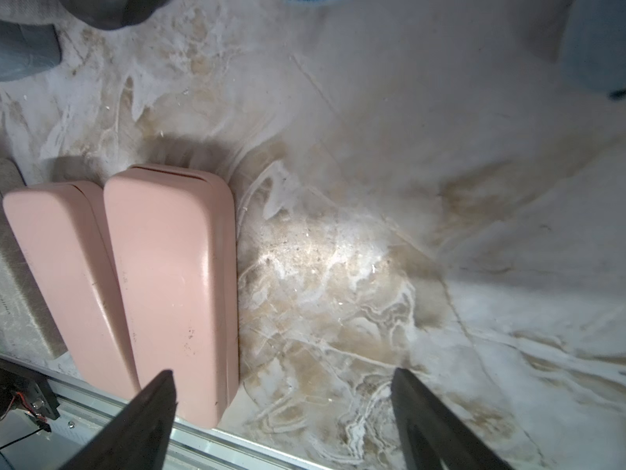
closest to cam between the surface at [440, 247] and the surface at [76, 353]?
The surface at [440, 247]

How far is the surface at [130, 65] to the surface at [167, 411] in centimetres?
15.6 cm

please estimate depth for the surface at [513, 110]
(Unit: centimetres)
10.1 cm

